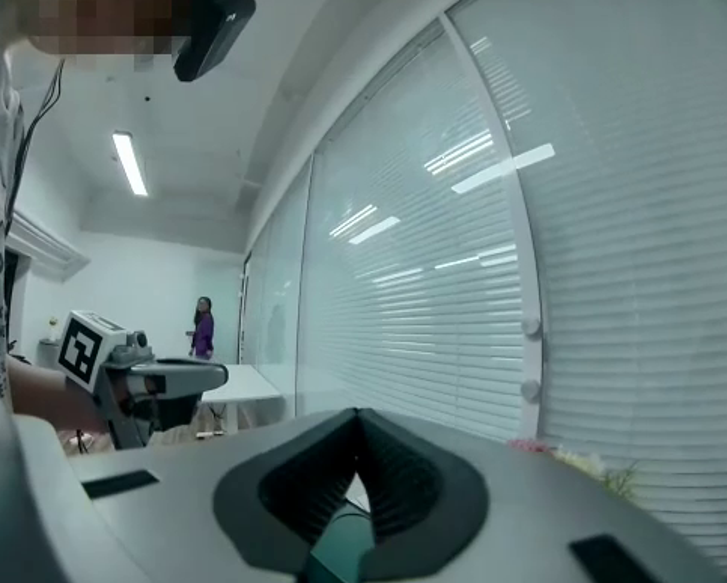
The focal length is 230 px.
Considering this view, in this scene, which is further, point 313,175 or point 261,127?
point 261,127

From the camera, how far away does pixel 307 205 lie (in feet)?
4.441

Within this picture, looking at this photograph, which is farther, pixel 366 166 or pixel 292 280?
pixel 292 280

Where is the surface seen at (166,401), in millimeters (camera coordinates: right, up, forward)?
(-227, -126, 195)

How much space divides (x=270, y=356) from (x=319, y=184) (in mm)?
1299

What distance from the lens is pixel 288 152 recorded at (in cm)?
209.2

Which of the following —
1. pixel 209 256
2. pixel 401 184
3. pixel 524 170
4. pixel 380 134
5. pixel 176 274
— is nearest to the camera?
pixel 524 170

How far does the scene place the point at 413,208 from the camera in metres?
0.639

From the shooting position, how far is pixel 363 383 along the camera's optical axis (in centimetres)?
72.8

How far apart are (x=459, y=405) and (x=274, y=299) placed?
1570 mm

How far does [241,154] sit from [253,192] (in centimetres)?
106.1

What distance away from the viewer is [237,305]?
12.338ft

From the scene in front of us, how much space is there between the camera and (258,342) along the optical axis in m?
2.092

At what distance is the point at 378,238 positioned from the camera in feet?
2.482

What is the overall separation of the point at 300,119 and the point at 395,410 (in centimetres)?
263.7

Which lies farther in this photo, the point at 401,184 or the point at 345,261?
the point at 345,261

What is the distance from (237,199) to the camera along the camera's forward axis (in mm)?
3662

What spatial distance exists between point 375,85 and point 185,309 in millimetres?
4078

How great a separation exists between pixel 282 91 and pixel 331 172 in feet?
5.835

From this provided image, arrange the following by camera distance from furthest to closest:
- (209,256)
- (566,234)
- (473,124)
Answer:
1. (209,256)
2. (473,124)
3. (566,234)

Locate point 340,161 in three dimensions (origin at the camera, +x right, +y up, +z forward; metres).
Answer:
(-0.115, 0.671, 1.082)

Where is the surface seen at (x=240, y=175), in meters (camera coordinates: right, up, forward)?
(-1.865, 1.772, 2.984)

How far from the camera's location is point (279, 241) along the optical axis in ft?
6.013
